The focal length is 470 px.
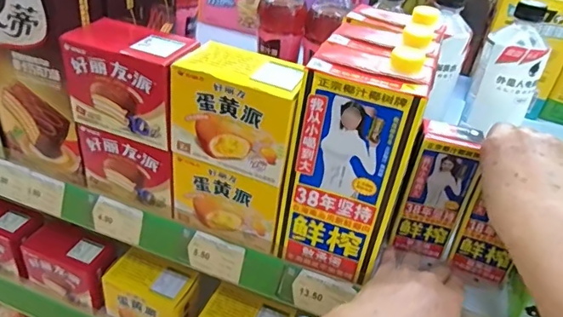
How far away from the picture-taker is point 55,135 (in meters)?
0.486

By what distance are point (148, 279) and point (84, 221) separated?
136mm

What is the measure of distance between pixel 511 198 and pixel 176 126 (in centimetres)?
27.1

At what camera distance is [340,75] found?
0.346 meters

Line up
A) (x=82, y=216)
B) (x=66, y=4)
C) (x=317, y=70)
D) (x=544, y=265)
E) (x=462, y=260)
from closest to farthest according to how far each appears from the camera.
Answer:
(x=544, y=265)
(x=317, y=70)
(x=66, y=4)
(x=462, y=260)
(x=82, y=216)

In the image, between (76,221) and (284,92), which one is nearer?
(284,92)

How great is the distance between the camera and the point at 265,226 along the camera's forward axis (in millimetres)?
441

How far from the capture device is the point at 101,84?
16.57 inches

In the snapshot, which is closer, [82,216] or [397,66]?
[397,66]

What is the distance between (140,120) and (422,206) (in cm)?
27.4

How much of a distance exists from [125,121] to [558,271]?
357 mm

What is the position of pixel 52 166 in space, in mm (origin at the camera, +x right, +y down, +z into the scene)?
(-247, 9, 512)

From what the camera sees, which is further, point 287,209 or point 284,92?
point 287,209

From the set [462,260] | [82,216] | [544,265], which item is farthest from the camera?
[82,216]

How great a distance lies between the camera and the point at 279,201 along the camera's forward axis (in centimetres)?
41.9

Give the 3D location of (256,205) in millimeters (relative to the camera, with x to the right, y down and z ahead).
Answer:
(-23, 43, 432)

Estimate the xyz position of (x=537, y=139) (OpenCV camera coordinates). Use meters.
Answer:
(0.187, -0.014, 0.345)

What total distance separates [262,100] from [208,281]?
1.127 ft

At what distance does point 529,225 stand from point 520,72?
271 mm

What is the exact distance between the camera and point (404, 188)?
445 millimetres

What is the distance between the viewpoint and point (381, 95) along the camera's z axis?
34.1 centimetres

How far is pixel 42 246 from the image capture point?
0.643 metres

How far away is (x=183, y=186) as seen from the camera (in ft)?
1.493
